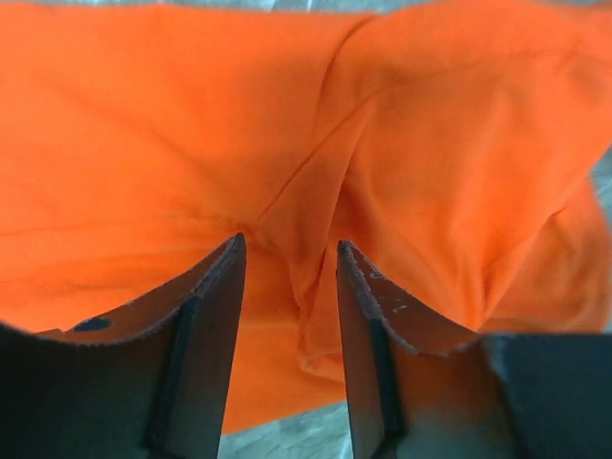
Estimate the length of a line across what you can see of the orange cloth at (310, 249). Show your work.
Actual span ≈ 20.4 cm
Opposite edges: (305, 13), (315, 407)
Span in the image = √((315 - 305)² + (407 - 13)²) = 394 px
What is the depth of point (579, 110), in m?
0.21
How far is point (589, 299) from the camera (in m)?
0.27
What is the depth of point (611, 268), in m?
0.27
